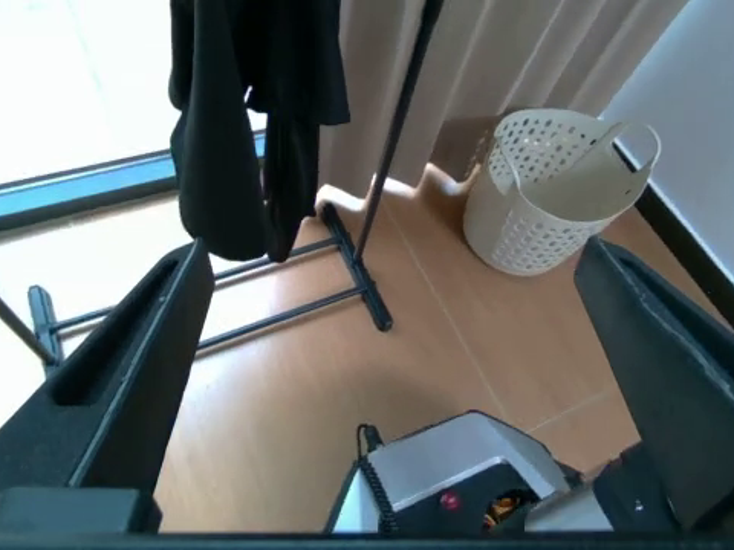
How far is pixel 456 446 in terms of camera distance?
0.94 m

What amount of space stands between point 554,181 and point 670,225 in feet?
1.35

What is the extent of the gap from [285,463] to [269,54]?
35.69 inches

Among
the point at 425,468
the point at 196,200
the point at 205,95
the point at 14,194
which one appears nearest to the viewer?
the point at 205,95

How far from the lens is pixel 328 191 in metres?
1.48

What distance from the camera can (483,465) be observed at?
0.94m

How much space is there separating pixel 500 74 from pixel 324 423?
0.95m

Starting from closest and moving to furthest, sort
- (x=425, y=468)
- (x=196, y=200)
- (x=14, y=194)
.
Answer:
(x=196, y=200) < (x=425, y=468) < (x=14, y=194)

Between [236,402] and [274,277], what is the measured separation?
34.8 cm

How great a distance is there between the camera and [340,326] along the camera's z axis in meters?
1.30

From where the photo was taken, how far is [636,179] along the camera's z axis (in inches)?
50.20

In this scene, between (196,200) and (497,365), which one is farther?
(497,365)

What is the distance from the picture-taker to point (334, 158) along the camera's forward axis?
4.433 ft

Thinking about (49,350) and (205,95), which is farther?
(49,350)

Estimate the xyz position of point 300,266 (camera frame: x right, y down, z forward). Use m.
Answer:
(-0.183, -0.024, 1.371)

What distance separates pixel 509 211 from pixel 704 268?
74.7 cm

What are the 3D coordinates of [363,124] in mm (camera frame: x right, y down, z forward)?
(-10, -371, 1230)

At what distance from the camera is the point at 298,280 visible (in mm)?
1349

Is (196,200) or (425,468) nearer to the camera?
(196,200)

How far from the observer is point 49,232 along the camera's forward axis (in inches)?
51.40

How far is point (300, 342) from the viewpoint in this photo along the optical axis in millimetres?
1261

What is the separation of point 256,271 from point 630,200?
966mm

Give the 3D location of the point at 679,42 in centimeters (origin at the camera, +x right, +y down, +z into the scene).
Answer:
(86.8, -64.9, 138.8)
